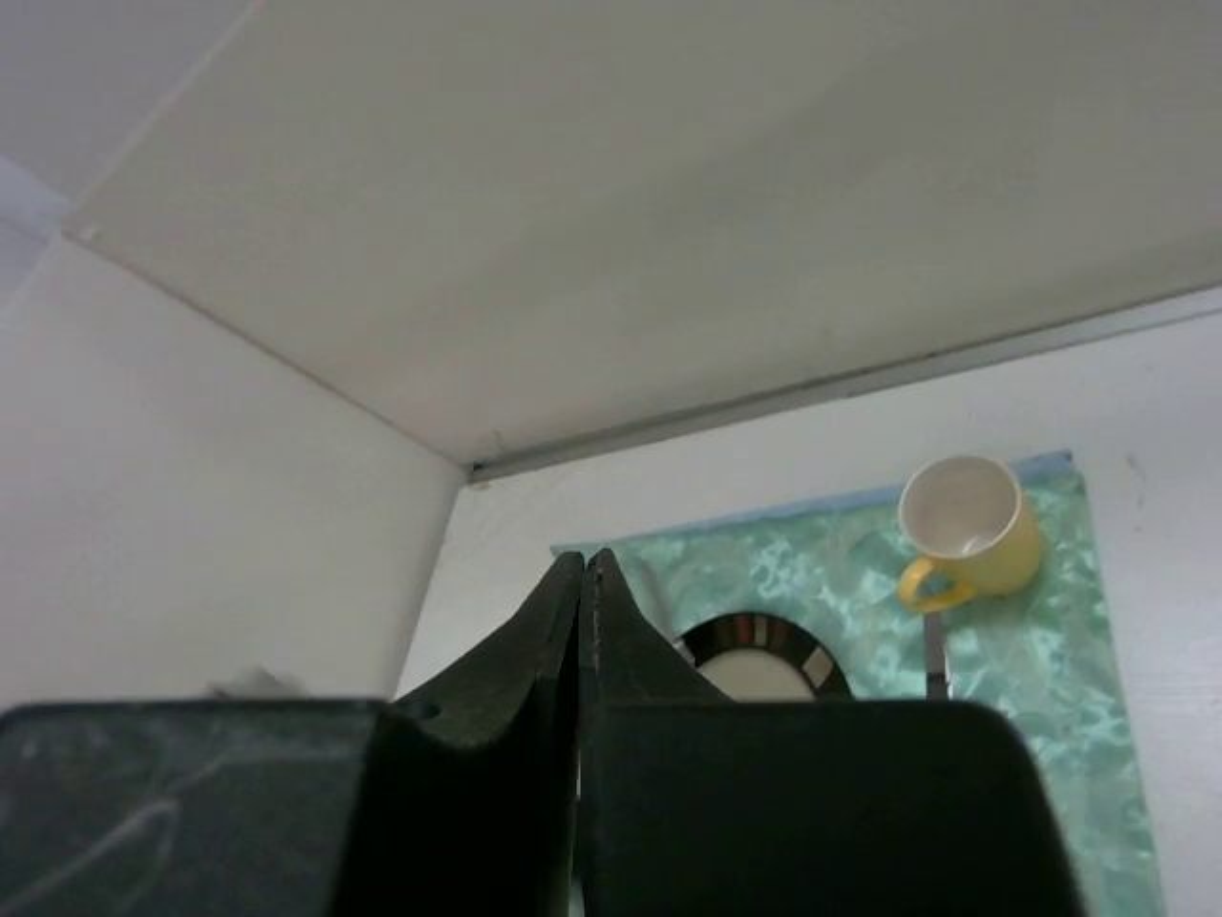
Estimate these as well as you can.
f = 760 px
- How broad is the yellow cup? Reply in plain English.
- Just about 8.5 centimetres.
